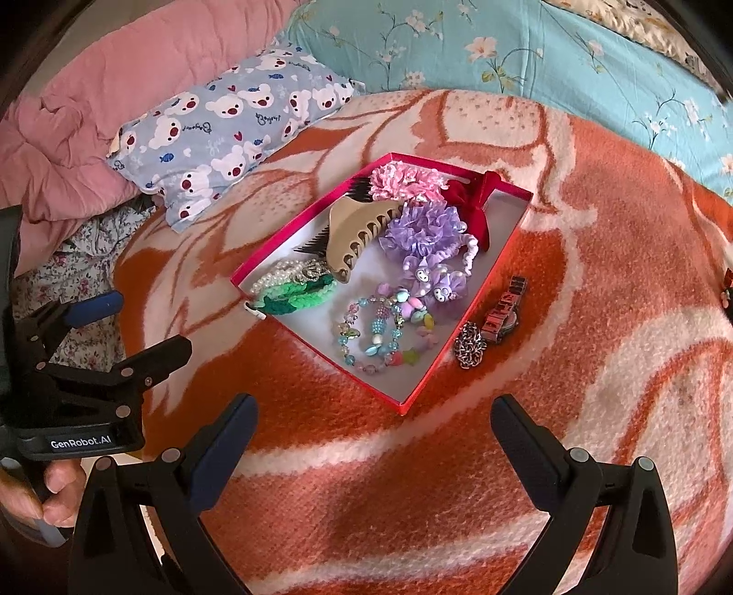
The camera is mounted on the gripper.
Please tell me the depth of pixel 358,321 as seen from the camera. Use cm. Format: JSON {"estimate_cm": 23.7}
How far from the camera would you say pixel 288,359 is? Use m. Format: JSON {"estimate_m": 0.227}
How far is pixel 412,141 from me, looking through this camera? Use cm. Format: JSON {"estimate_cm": 41.3}
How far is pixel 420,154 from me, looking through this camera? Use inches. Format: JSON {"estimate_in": 15.4}
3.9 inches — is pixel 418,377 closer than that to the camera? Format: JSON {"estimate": false}
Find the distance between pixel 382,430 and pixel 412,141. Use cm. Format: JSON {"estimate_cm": 44.3}
